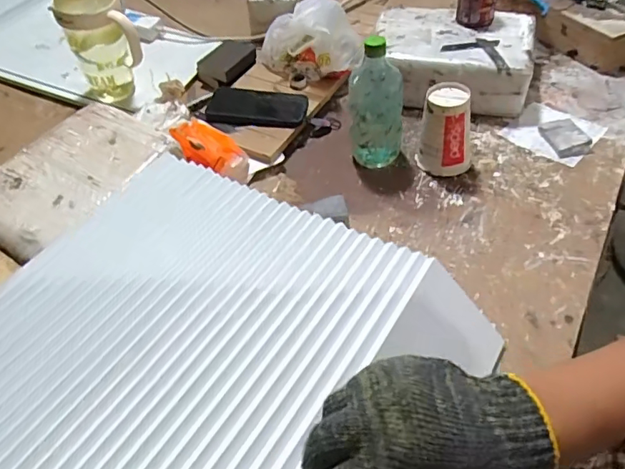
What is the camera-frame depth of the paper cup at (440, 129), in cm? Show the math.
Opposite edges: (443, 82), (443, 177)
Actual span across the view ≈ 14.4 cm
Span in the image = 177 - 82 = 95 px
Focal length ≈ 520 px
Depth = focal length * actual span / span in the image = 520 * 14.4 / 95 = 78.8 cm
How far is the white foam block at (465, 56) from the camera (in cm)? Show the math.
Opposite edges: (376, 33), (534, 42)
Actual span across the view ≈ 28.7 cm
Span in the image = sqrt((534 - 376)^2 + (42 - 33)^2) = 158 px
Depth = focal length * actual span / span in the image = 520 * 28.7 / 158 = 94.5 cm
